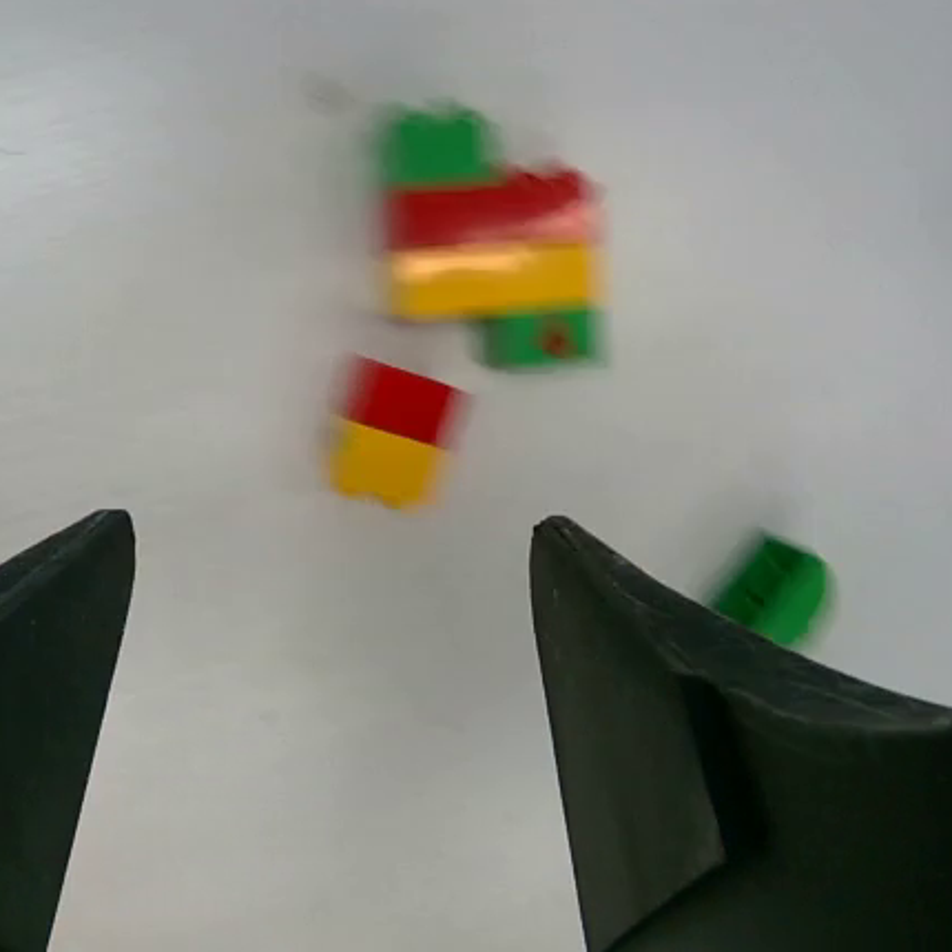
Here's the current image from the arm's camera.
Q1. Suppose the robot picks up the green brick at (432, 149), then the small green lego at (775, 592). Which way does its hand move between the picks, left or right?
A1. Right

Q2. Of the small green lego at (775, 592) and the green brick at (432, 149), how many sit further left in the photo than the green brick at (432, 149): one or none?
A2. None

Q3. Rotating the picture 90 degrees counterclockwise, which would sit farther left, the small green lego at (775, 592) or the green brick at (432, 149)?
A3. The green brick

